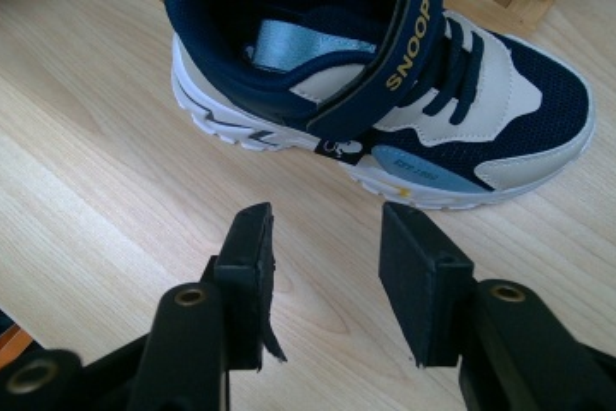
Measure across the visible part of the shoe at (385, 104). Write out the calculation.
Physical size ≈ 20.9 cm
Edge pixels: (180, 104), (592, 104)
Apparent size = 592 − 180 = 412 px
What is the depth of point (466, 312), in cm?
7.1
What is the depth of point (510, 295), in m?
0.068
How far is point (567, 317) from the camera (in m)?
0.207
